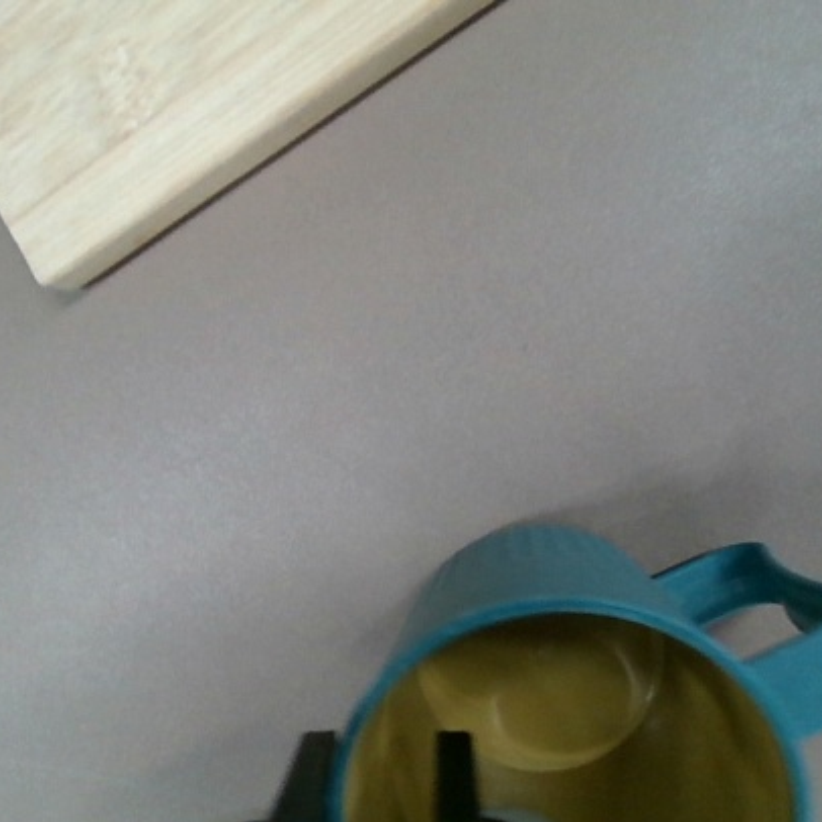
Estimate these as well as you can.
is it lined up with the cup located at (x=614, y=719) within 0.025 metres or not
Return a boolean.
False
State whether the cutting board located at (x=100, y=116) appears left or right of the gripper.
Left
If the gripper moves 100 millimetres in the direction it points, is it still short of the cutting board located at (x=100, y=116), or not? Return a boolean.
False
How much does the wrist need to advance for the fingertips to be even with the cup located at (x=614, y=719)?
4.4 centimetres
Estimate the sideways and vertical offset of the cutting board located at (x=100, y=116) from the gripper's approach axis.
8.5 centimetres left and 15.9 centimetres up
